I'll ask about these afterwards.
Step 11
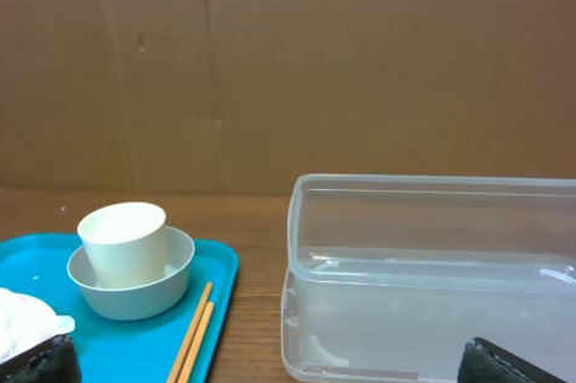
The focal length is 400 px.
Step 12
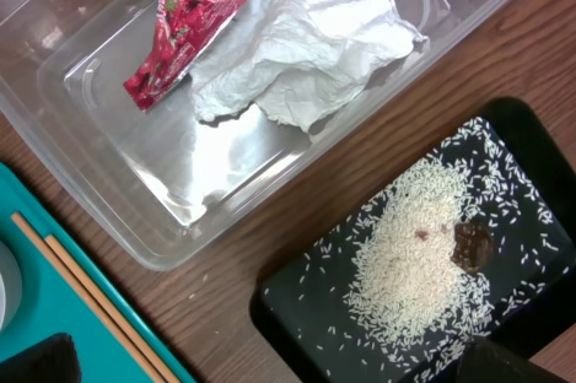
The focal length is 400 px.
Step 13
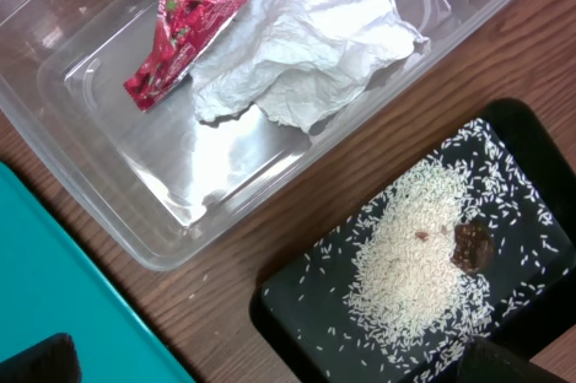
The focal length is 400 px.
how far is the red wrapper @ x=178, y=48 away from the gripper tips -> About 256 millimetres.
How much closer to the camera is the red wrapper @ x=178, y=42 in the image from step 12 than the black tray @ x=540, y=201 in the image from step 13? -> 60 millimetres.
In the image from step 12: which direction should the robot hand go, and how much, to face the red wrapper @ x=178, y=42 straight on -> Left by 66 millimetres, up by 63 millimetres.
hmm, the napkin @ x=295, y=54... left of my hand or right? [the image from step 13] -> Right.
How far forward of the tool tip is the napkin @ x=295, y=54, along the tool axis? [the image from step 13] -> About 216 millimetres.
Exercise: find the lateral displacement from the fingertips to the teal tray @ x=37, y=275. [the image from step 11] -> Left by 256 millimetres.
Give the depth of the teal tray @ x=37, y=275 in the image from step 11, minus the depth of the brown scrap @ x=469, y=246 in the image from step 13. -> 102 millimetres.
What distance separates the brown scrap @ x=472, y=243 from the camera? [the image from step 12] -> About 344 millimetres.
